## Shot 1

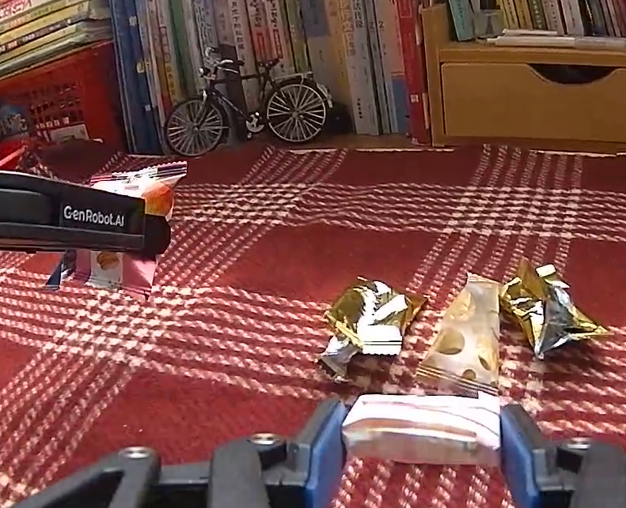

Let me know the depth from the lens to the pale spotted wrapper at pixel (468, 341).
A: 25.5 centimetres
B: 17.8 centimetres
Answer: A
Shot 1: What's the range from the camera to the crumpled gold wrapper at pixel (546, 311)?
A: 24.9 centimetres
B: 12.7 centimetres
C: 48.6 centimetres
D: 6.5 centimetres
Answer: A
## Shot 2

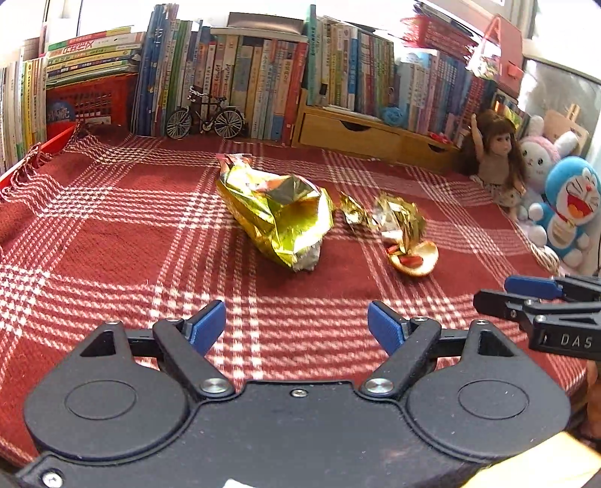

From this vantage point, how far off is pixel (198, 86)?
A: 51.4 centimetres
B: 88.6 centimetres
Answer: A
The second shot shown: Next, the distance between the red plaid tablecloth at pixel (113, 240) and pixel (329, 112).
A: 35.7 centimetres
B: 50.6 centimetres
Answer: B
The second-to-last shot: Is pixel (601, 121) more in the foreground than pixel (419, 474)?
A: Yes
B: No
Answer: B
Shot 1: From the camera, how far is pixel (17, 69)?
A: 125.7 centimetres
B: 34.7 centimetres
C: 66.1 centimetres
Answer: C
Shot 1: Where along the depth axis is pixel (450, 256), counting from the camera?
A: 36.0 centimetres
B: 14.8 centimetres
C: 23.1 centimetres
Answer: A
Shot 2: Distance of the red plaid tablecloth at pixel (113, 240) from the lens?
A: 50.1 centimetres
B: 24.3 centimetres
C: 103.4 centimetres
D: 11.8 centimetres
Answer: B
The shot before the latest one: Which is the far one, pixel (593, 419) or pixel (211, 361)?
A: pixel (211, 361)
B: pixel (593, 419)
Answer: A
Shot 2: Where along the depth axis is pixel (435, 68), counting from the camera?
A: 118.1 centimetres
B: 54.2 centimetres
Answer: B
